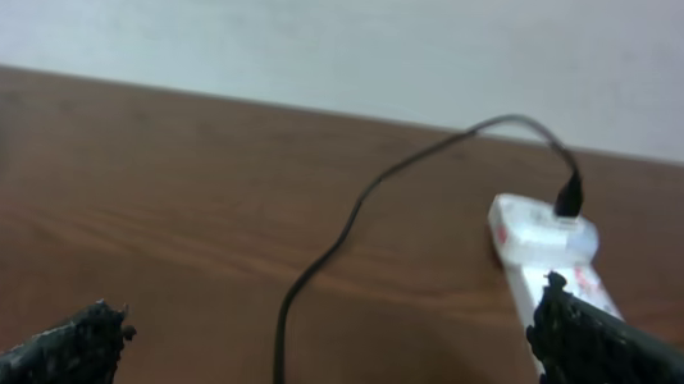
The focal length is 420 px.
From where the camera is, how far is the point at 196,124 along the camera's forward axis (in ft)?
1.746

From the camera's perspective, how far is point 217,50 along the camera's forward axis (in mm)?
582

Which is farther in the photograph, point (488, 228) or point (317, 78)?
point (317, 78)

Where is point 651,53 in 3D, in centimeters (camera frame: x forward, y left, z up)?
(53.1, -38.0, 17.2)

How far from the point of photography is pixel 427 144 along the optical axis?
0.552 metres

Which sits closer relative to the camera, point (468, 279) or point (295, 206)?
point (468, 279)

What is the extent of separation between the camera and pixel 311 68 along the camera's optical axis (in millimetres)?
584

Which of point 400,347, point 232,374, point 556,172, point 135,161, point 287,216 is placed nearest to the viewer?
point 232,374

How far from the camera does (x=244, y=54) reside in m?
0.582

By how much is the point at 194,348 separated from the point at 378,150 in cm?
33.3

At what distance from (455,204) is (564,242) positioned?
0.421 ft

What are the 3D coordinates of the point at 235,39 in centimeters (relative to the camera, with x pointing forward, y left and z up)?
(57.1, 15.1, 21.5)

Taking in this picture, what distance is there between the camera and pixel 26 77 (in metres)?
0.610

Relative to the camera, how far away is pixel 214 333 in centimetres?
27.5

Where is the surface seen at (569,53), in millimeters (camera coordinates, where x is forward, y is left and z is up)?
(540, -287, 177)

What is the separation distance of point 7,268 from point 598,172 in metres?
0.624

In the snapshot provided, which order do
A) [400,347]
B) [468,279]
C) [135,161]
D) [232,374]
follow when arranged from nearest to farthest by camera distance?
[232,374] → [400,347] → [468,279] → [135,161]

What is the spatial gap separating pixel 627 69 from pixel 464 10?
220 millimetres

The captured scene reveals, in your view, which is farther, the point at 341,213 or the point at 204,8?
the point at 204,8

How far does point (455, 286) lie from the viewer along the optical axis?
1.109ft

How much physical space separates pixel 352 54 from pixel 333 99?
7.0 cm

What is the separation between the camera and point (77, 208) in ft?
1.206

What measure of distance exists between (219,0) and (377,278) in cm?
43.4
